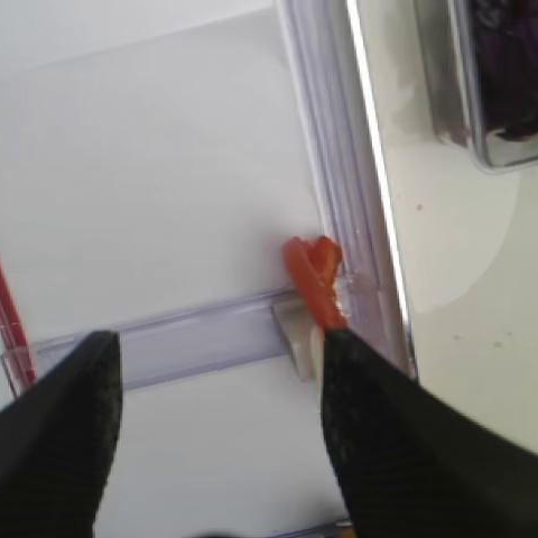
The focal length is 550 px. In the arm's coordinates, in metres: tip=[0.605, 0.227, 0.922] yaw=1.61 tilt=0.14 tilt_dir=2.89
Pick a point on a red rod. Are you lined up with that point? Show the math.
Red rod: pixel (1, 303)
Spot straight below the gripper: (206, 229)
Offset right in the picture ≈ -0.098 m
Offset up in the picture ≈ -0.034 m
Picture right, in the arm's axes = (cos(yaw), sin(yaw)) = (cos(1.61), sin(1.61)) = (-0.039, 0.999)
Picture up, in the arm's axes = (-sin(yaw), cos(yaw)) = (-0.999, -0.039)
Move = offset right * picture right + offset up * picture up = -0.098 * (-0.039, 0.999) + (-0.034) * (-0.999, -0.039) = (0.038, -0.097) m
Target = tip + move = (0.605, 0.227) + (0.038, -0.097) = (0.643, 0.130) m
Length of the move = sqrt(0.038^2 + (-0.097)^2) = 0.104 m
Lined up (within 0.02 m)? 0.104 >= 0.02, so no
